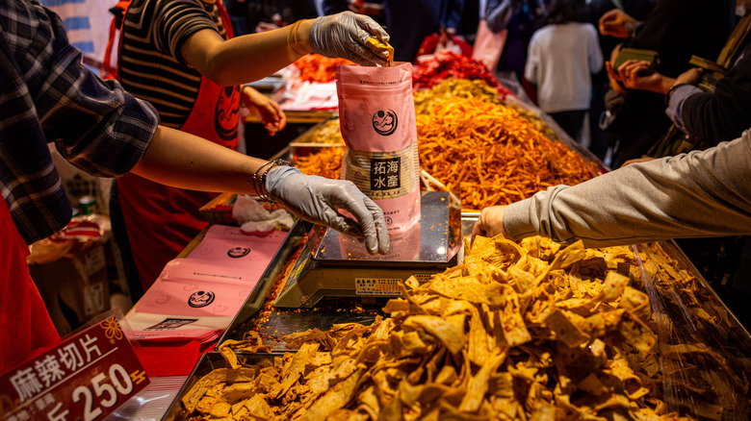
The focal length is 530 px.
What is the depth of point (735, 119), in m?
1.097
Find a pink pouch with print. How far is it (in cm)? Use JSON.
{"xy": [380, 139], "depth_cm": 80.0}
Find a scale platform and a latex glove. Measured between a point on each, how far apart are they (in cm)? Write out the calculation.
Scale platform: at (374, 272), depth ≈ 80.4 cm
Latex glove: at (327, 204), depth ≈ 78.3 cm
Offset in the image plane ≈ 12.5 cm
Depth offset = 80.4 − 78.3 = 2.1 cm
Total distance = √(offset in the image plane² + depth offset²) = √(12.5² + 2.1²) = 12.7 cm
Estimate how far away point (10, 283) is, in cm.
59.8
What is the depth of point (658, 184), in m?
0.702
